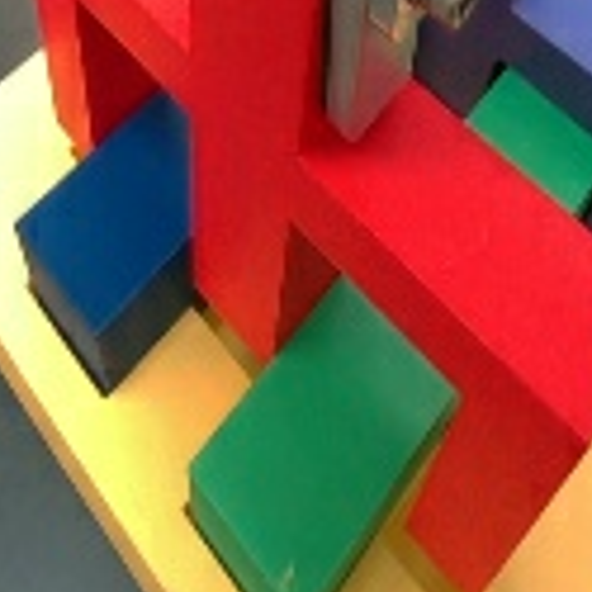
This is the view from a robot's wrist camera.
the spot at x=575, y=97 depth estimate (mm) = 221
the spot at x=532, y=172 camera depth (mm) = 217
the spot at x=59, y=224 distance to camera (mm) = 202
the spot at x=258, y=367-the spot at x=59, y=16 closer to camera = spot at x=59, y=16
